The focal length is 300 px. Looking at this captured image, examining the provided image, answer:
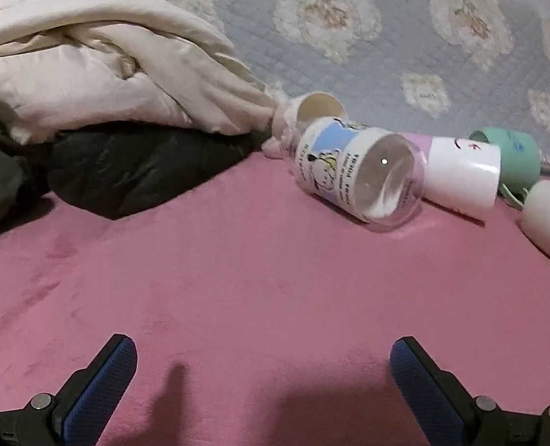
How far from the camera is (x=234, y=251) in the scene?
0.730 feet

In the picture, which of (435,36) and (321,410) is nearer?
(321,410)

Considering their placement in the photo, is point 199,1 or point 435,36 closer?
point 435,36

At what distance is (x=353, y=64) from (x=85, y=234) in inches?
19.29

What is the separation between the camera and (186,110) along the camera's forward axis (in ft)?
1.070

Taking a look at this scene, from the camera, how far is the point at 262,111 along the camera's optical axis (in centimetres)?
39.4

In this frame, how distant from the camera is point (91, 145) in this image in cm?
25.9

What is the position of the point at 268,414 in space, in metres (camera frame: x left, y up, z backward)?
(0.002, -0.085, -0.114)

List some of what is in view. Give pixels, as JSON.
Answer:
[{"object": "clear printed cup", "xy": [356, 176]}]

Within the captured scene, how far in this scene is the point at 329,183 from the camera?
0.799ft

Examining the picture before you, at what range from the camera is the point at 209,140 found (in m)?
0.354

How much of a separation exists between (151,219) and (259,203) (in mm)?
104

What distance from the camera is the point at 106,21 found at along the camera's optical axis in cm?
25.3

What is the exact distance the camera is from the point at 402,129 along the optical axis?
454 millimetres

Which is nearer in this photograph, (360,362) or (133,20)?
(360,362)

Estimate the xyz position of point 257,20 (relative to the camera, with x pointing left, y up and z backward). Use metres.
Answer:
(0.027, 0.381, -0.469)

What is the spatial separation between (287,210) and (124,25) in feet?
0.949

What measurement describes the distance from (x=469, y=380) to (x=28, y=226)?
1.389 feet
